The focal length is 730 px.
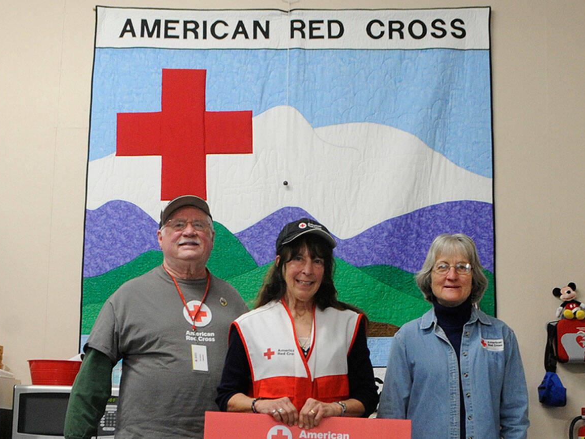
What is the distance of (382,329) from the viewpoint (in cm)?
345

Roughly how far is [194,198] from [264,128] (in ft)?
4.68

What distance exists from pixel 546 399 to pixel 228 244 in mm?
1651

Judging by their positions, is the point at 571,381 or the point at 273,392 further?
the point at 571,381

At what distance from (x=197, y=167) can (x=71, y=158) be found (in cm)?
66

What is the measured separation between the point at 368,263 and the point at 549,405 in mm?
1063

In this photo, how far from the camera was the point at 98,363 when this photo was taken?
210 cm

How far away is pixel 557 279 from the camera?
11.7 feet

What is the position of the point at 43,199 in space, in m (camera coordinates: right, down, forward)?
(-1.26, -0.10, 3.66)

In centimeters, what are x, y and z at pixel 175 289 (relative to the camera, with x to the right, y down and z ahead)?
(-35, 21, 220)

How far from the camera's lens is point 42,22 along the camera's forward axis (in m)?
3.83

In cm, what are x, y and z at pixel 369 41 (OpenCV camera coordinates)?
(40, -92, 374)

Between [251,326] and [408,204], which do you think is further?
[408,204]

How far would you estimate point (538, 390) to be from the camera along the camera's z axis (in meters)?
3.43

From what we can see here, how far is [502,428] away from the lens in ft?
6.84

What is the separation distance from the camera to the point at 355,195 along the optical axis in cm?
358

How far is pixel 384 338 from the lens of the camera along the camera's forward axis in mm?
3433

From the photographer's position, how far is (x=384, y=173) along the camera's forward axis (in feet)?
11.8

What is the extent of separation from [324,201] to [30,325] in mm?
1573

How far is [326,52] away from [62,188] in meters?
1.51

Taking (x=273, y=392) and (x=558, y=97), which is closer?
(x=273, y=392)
